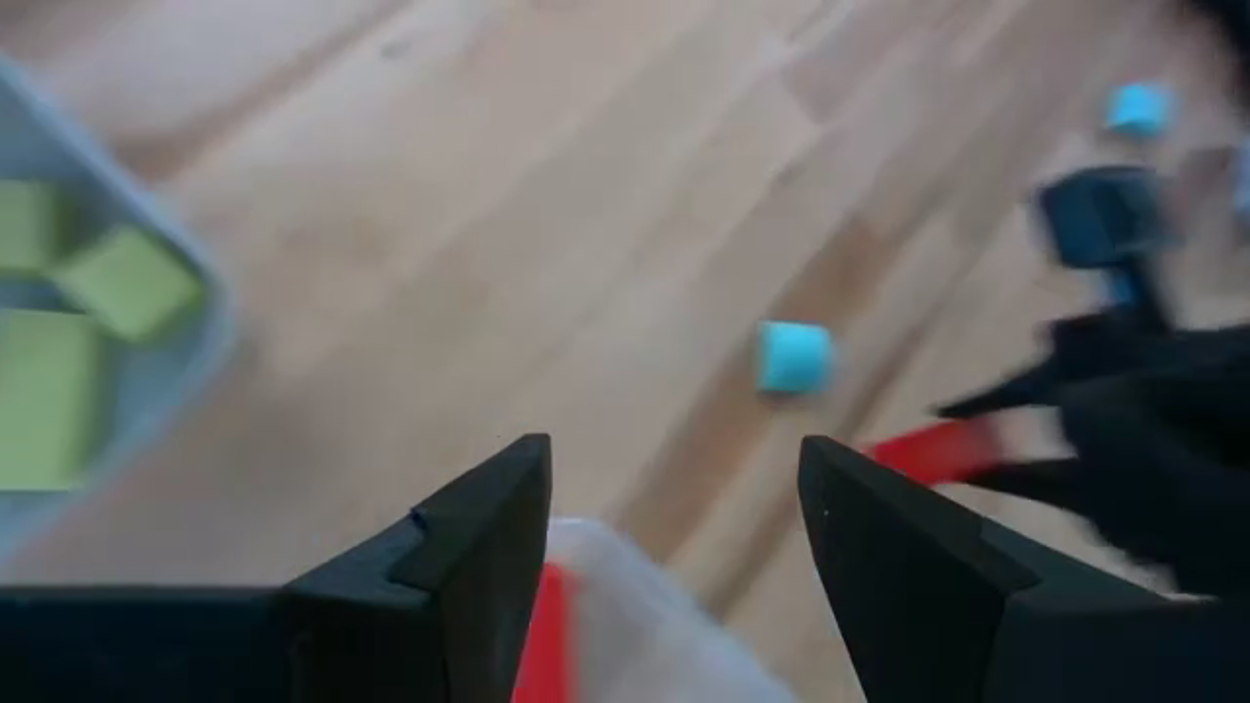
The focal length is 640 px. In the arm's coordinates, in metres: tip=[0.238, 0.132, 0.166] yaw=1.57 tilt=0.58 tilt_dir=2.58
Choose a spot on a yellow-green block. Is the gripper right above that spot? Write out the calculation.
Yellow-green block: at (49, 340)
Where the gripper would land: (519, 454)
Error right in the image ≈ -0.164 m
Error up in the image ≈ 0.040 m
Image right, in the arm's axes = (cos(yaw), sin(yaw)) = (cos(1.57), sin(1.57)) = (0.001, 1.000)
Image up, in the arm's axes = (-sin(yaw), cos(yaw)) = (-1.000, 0.001)
Move = error right · image right + error up · image up = -0.164 · (0.001, 1.000) + 0.040 · (-1.000, 0.001) = (-0.040, -0.164) m
New position = tip + move = (0.238, 0.132) + (-0.040, -0.164) = (0.198, -0.032) m
Length of the move = √((-0.040)² + (-0.164)²) = 0.169 m
Lined up (within 0.02 m)? 0.169 ≥ 0.02, so no
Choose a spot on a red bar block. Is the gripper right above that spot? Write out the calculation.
Red bar block: at (549, 662)
Where the gripper would land: (519, 454)
Error right in the image ≈ 0.011 m
Error up in the image ≈ -0.084 m
Image right, in the arm's axes = (cos(yaw), sin(yaw)) = (cos(1.57), sin(1.57)) = (0.001, 1.000)
Image up, in the arm's axes = (-sin(yaw), cos(yaw)) = (-1.000, 0.001)
Move = error right · image right + error up · image up = 0.011 · (0.001, 1.000) + (-0.084) · (-1.000, 0.001) = (0.084, 0.011) m
New position = tip + move = (0.238, 0.132) + (0.084, 0.011) = (0.322, 0.143) m
Length of the move = √(0.084² + 0.011²) = 0.085 m
Lined up (within 0.02 m)? 0.085 ≥ 0.02, so no
